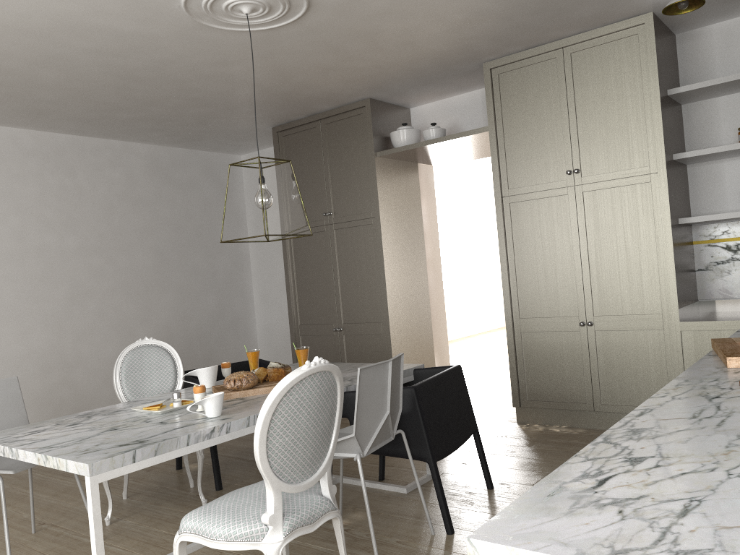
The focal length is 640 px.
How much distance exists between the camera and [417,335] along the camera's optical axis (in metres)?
5.05

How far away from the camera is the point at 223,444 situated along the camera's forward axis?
14.3 ft

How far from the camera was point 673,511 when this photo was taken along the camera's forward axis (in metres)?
0.81

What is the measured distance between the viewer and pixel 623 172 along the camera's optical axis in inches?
146

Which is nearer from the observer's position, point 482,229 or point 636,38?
point 636,38

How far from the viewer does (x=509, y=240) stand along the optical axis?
13.7 feet

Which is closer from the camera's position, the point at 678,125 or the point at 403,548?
the point at 403,548

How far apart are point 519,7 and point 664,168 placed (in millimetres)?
1187

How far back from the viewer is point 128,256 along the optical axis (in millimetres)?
5399

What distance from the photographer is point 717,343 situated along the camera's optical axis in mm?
1961

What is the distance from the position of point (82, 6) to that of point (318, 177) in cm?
248

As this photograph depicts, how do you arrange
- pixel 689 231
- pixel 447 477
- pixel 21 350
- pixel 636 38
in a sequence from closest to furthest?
1. pixel 447 477
2. pixel 636 38
3. pixel 689 231
4. pixel 21 350

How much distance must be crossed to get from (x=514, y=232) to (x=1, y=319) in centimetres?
364

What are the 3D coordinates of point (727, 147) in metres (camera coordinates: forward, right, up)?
(3.52, 1.96, 0.72)

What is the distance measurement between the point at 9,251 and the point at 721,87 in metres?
4.80

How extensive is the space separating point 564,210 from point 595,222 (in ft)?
0.68

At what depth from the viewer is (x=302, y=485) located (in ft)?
6.28

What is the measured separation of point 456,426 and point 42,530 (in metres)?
1.99

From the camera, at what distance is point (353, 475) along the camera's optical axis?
11.2ft

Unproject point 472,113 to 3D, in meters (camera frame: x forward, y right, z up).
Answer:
(4.85, 0.78, 1.24)

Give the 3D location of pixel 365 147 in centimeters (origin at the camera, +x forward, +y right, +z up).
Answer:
(485, -4, 98)

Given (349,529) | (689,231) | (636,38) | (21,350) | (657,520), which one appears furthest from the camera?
(21,350)

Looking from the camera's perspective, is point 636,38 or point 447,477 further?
point 636,38
